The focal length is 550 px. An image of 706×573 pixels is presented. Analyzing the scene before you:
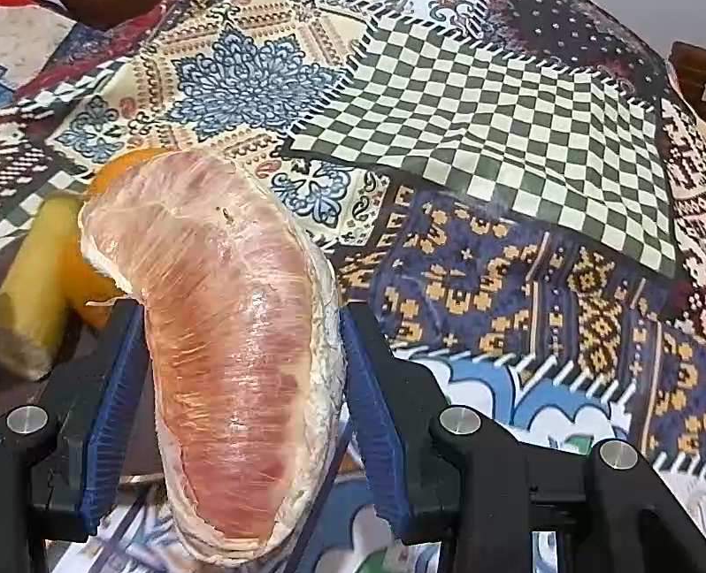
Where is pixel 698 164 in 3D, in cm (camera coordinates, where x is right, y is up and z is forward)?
(31.0, 8.7, 40.4)

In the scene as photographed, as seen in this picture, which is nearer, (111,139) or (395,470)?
(395,470)

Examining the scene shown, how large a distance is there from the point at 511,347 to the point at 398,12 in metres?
0.323

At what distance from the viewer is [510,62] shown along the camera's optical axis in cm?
42.5

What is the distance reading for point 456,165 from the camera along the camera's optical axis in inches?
12.82

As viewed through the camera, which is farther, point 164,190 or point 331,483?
point 331,483

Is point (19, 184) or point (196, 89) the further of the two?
point (196, 89)

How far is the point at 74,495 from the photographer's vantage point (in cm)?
6.5

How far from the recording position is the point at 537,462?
0.268 ft

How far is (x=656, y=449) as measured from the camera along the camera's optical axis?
0.227m

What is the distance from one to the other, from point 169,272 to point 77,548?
14.0 centimetres

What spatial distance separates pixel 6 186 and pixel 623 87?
1.632ft

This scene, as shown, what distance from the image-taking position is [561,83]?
40.7 cm

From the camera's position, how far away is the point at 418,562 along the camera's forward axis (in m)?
0.185

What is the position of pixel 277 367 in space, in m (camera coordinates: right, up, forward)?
(-0.014, -0.016, 0.104)

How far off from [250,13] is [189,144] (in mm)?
151

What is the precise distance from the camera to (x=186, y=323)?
0.359 ft

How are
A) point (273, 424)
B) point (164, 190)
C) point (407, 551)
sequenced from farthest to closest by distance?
point (407, 551)
point (164, 190)
point (273, 424)

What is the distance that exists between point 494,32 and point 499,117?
4.65 inches

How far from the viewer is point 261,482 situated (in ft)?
0.318

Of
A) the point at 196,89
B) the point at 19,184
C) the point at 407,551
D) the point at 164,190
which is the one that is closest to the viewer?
the point at 164,190

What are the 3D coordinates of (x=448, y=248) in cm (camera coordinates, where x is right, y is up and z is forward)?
(5.4, 2.0, 30.7)

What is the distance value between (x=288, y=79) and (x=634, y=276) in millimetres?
296
